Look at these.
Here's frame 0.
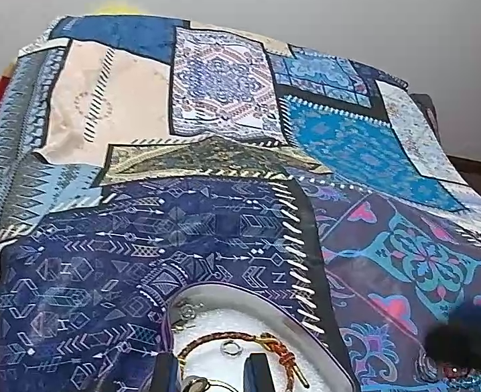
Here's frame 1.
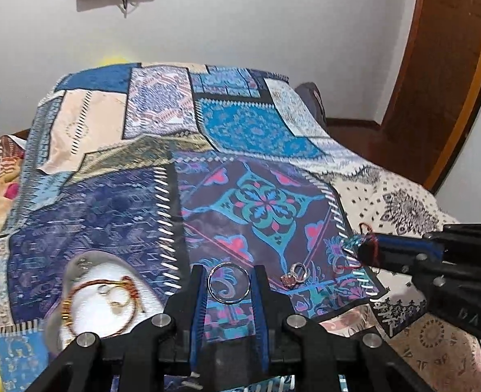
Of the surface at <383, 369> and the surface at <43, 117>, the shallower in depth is the surface at <383, 369>.
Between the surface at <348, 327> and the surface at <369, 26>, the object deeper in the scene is the surface at <369, 26>.
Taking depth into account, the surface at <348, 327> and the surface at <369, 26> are 202 centimeters apart.
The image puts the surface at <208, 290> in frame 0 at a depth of 21 centimeters.
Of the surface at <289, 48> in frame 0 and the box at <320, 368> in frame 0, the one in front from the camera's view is the box at <320, 368> in frame 0.
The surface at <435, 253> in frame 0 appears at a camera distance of 31 centimeters.
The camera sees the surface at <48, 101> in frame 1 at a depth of 45 centimeters.
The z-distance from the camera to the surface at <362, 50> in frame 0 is 153 centimeters.
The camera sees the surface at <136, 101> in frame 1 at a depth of 56 centimeters.
